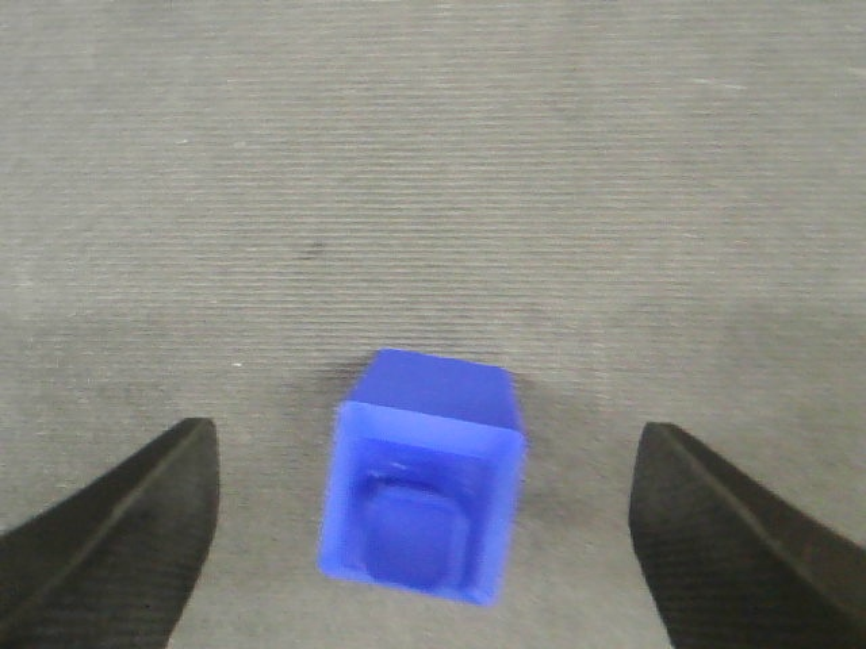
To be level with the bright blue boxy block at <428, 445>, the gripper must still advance 3.3 centimetres.
